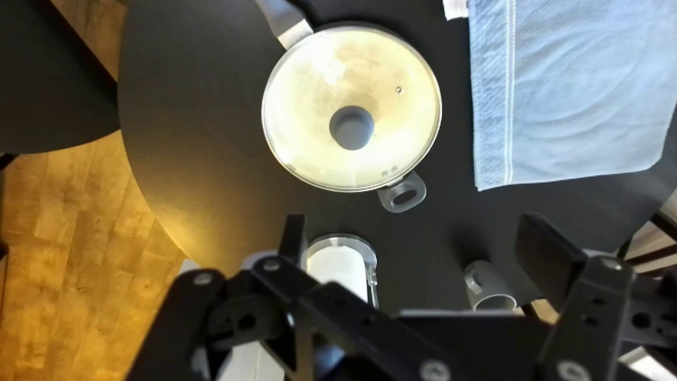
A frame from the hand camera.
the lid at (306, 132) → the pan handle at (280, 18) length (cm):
18.4
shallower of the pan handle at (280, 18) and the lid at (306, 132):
pan handle
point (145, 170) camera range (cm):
71.0
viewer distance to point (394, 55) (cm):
55.9
